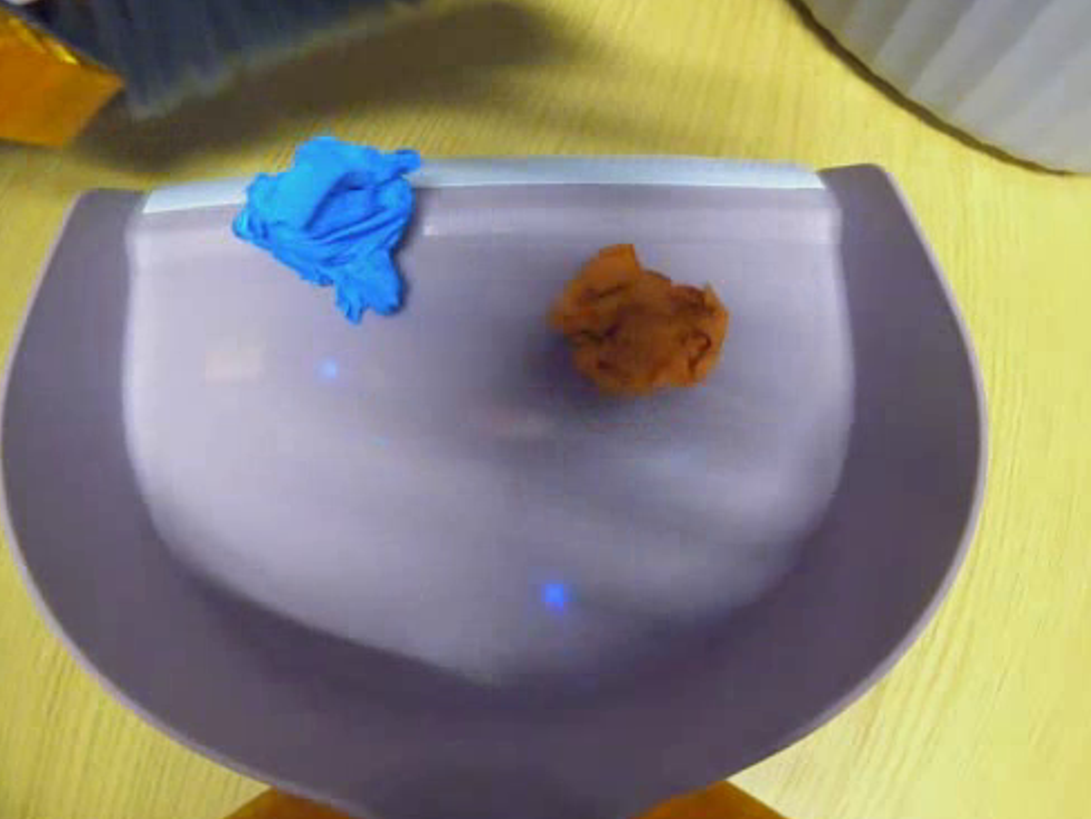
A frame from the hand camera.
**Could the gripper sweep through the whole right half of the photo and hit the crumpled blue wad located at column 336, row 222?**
No.

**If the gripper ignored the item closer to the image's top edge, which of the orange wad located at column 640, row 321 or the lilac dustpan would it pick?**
The lilac dustpan.

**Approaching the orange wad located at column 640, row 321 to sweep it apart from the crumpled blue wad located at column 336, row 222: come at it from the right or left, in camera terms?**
Left.

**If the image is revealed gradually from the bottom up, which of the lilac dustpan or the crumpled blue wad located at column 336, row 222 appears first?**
The lilac dustpan.

